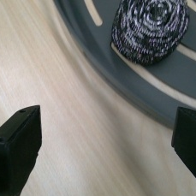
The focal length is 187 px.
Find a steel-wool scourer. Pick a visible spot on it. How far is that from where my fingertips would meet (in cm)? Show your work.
Where the fingertips would meet: at (103, 113), depth ≈ 11.2 cm
Steel-wool scourer: at (149, 32), depth ≈ 14.0 cm
Ahead = object depth - fingertip depth = 14.0 - 11.2 = 2.8 cm
Right of the fingertips ≈ 3.7 cm
Down from the fingertips ≈ -6.0 cm
Total distance = sqrt(ahead^2 + right^2 + down^2) = sqrt(2.8^2 + 3.7^2 + (-6.0)^2) = 7.6 cm
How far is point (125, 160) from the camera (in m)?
0.171
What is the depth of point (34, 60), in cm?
18.8
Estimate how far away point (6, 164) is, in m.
0.066
